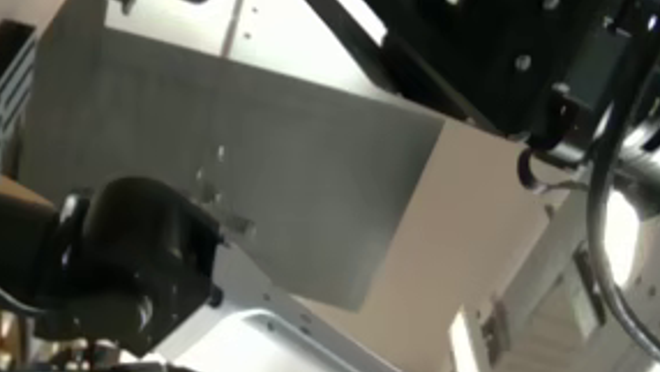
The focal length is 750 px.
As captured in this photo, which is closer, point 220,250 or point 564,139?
point 564,139

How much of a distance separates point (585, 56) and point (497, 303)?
4.21 metres

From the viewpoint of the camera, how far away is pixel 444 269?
4303mm

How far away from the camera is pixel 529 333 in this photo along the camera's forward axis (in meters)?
4.04

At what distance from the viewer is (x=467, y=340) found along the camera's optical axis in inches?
168.16

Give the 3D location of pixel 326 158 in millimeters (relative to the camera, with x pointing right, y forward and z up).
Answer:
(-34, 3949, 141)

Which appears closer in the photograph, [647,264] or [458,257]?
[647,264]

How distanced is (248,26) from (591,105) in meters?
3.47

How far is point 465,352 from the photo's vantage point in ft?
13.96

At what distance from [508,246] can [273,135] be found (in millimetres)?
1440

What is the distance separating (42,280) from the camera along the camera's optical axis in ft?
1.21

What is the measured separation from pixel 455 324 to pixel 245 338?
409.6 centimetres

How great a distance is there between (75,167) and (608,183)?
385.4 centimetres

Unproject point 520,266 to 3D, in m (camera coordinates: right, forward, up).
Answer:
(1.012, 4.293, -0.445)

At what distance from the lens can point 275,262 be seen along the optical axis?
4.19 meters

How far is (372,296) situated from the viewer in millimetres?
4340

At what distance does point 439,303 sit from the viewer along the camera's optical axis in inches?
172.69

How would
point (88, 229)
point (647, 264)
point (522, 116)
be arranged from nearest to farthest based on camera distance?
point (522, 116) → point (88, 229) → point (647, 264)

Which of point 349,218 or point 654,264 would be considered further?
point 349,218

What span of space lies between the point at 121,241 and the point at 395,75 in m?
0.16

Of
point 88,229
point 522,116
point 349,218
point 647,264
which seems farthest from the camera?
point 349,218

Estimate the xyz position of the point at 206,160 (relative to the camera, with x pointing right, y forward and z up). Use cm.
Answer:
(-65.4, 388.7, 13.2)

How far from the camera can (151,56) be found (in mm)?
3633
